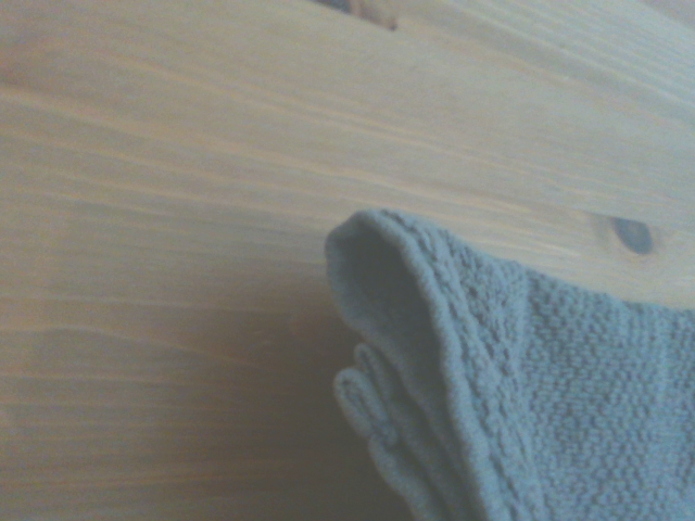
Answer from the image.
The surface at x=133, y=321 has a depth from the camera of 15.6 cm.
Measured from the camera, the closer of the surface at x=173, y=402 and the surface at x=634, y=249 is the surface at x=173, y=402.
The tabletop @ x=163, y=217 lies at roughly 16.3 cm from the camera.
In this image, the depth of the surface at x=138, y=432 is roughly 15.1 cm.
From the look of it, the surface at x=78, y=149 is 15.5 cm from the camera.
In camera coordinates, the surface at x=75, y=112 has a depth of 15.6 cm.
The surface at x=204, y=345 appears at a camera distance of 16.4 cm.
